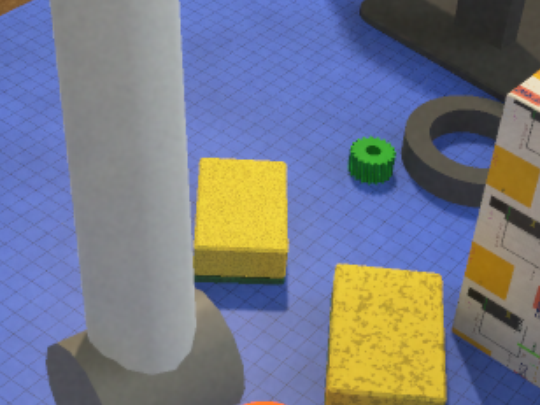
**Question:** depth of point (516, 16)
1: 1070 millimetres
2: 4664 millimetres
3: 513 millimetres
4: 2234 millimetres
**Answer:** 1

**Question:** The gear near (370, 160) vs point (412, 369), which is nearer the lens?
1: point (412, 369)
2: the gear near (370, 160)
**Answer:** 1

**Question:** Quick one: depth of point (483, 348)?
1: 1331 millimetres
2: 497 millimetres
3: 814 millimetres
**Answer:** 3

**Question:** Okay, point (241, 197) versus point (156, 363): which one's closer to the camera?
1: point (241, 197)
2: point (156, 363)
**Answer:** 2

